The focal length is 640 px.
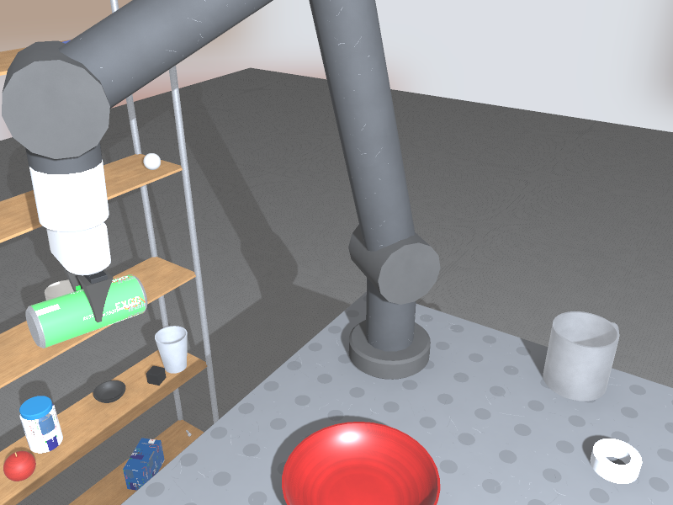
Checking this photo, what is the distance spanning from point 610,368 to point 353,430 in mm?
384

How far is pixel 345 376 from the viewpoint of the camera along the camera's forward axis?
3.203 feet

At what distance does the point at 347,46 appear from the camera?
2.411ft

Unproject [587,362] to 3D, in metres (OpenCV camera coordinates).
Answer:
(0.350, 0.153, 0.893)

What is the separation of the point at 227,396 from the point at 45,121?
1655mm

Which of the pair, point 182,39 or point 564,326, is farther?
point 564,326

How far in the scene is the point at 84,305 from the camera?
0.769 metres

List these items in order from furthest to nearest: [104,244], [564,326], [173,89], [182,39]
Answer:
1. [173,89]
2. [564,326]
3. [104,244]
4. [182,39]

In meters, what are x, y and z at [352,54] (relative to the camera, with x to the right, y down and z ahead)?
(0.018, -0.229, 0.740)

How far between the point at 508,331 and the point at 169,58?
2.061 metres

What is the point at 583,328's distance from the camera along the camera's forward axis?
0.968 meters

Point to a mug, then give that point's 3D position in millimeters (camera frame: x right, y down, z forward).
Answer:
(579, 362), at (340, 154, 897)

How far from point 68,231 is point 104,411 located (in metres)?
1.093

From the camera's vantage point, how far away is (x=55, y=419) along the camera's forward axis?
59.81 inches

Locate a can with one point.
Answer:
[79, 313]

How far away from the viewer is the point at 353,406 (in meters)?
0.919

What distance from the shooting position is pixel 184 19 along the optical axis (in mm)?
647

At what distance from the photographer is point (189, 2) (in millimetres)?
644

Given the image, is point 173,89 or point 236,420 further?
point 173,89
